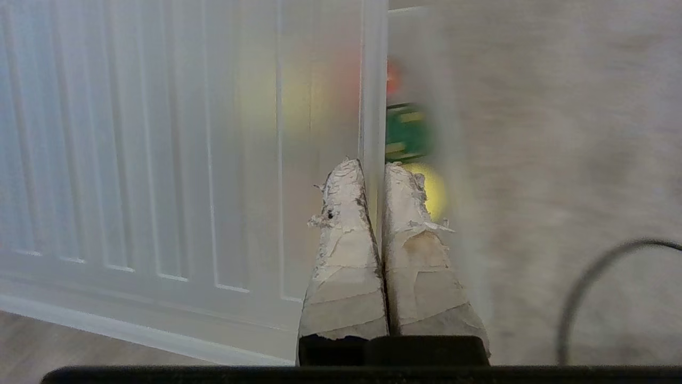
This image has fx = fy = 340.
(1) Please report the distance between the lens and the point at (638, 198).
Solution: ~0.399 m
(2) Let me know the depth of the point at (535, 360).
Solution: ~0.381 m
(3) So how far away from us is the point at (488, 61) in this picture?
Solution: ~0.389 m
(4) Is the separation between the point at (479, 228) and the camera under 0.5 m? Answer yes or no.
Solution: yes
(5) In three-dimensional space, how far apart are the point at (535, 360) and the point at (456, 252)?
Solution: ~0.153 m
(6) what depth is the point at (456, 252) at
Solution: ~0.374 m
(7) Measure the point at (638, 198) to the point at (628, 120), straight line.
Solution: ~0.092 m
